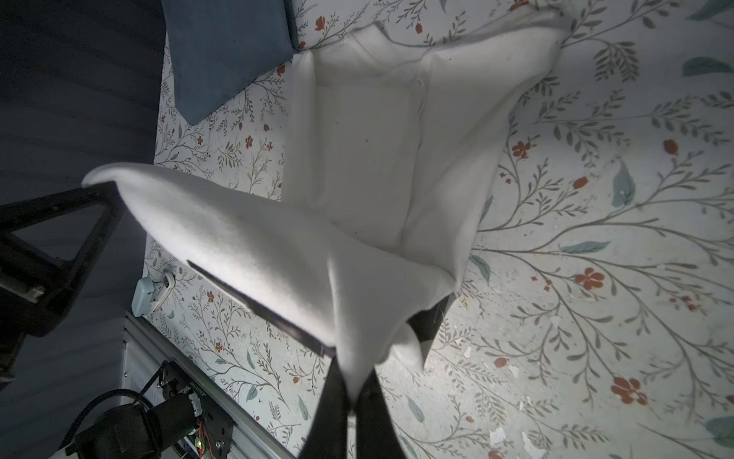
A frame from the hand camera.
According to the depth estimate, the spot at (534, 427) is 211 mm from the camera.
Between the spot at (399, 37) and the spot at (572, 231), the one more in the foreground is the spot at (572, 231).
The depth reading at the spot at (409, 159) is 257 mm.
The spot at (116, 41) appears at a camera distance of 498 mm.
